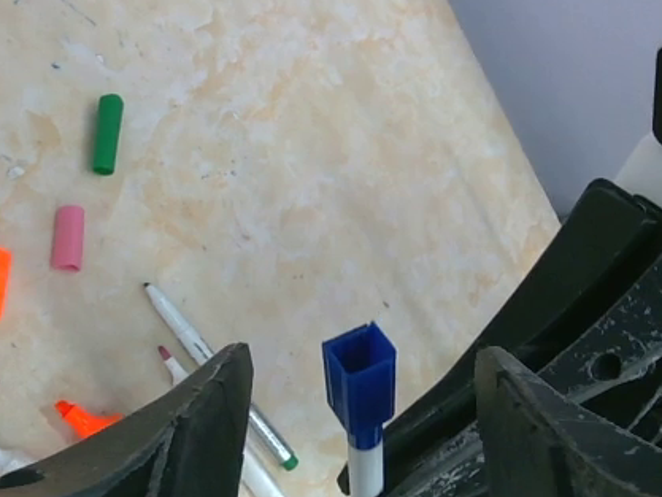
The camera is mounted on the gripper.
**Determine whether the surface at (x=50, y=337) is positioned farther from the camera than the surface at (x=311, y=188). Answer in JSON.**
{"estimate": false}

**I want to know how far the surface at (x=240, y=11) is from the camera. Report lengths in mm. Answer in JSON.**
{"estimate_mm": 424}

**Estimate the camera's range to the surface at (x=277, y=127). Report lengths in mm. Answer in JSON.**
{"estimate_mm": 417}

